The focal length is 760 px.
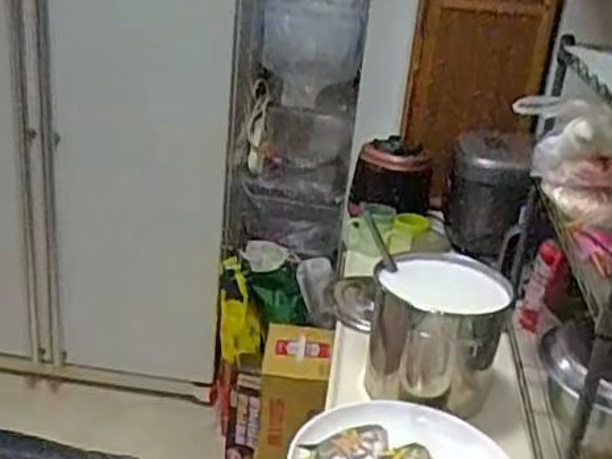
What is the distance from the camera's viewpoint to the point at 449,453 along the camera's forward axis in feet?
3.350

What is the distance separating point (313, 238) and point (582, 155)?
1.488 metres

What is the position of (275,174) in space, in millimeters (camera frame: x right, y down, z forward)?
(-95, -173, 2394)

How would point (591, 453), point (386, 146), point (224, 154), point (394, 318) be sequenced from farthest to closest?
point (224, 154) → point (386, 146) → point (394, 318) → point (591, 453)

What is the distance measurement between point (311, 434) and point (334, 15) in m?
1.251

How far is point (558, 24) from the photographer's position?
5.522 ft

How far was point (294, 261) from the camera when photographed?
226.8cm

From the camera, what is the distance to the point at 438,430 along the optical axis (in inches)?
41.29

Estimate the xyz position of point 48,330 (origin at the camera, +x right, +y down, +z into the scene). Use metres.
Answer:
(-0.842, 0.331, 2.459)

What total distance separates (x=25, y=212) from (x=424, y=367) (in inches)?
64.51

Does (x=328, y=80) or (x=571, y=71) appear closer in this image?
(x=571, y=71)

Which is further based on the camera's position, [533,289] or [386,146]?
[386,146]

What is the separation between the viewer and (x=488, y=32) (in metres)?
1.761

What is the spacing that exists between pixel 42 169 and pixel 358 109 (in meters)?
0.956

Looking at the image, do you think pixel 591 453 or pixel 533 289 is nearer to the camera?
pixel 591 453

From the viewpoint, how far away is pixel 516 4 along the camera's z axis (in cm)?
167.8

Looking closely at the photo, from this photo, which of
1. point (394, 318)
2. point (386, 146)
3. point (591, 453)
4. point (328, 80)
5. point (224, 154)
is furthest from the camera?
point (224, 154)

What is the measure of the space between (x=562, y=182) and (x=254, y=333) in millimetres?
1389

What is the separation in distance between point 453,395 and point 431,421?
97 mm

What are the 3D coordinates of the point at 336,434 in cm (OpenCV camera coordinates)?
(4.1, 28.1, 103.7)

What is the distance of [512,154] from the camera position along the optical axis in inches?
65.71

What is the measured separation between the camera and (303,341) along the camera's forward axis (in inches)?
71.06

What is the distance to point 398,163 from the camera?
68.52 inches
